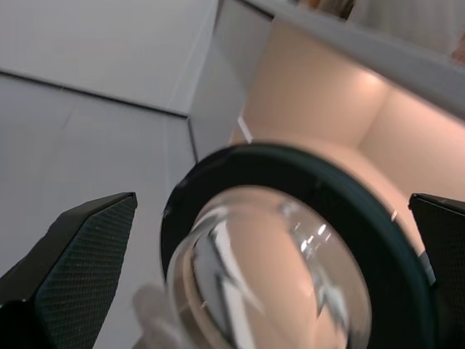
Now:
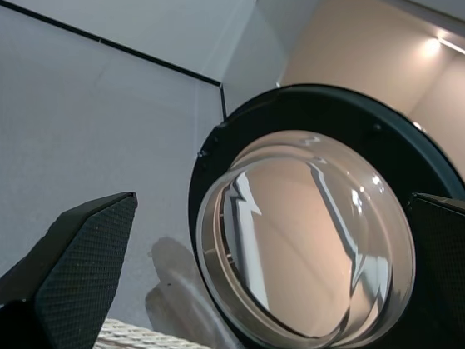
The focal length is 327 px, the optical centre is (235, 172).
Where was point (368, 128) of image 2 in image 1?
[311, 186]
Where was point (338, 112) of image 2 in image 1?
[284, 171]
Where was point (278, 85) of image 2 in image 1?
[240, 120]
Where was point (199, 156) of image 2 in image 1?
[165, 211]
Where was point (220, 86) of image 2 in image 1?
[187, 119]
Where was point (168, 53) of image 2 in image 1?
[132, 93]
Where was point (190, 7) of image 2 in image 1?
[148, 48]
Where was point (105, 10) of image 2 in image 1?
[64, 59]
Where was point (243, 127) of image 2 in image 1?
[202, 184]
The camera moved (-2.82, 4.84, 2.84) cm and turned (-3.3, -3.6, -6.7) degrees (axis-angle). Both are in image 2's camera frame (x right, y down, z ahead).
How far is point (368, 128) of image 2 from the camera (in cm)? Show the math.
Match in image 1: (311, 186)
Lens distortion: small
With the camera's turn undone = (311, 186) rotated by (3.3, 3.6, 6.7) degrees = (332, 177)
Parallax in y = 177 - 128 = 49 px
Pixels from centre = 177 - 172 = 5 px
Depth = (focal length * move down - pixels from centre * move ahead) / parallax = (327 * 4.84 - 5 * 2.84) / 49 = (1582.68 - 14.2) / 49 = 1568.48 / 49 = 32.0 cm
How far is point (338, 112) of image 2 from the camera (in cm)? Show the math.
Match in image 1: (284, 171)
Lens distortion: small
With the camera's turn undone = (284, 171) rotated by (3.3, 3.6, 6.7) degrees = (306, 159)
Parallax in y = 159 - 112 = 47 px
Pixels from centre = 159 - 172 = -13 px
Depth = (focal length * move down - pixels from centre * move ahead) / parallax = (327 * 4.84 - (-13) * 2.84) / 47 = (1582.68 - (-36.92)) / 47 = 1619.6 / 47 = 34.5 cm
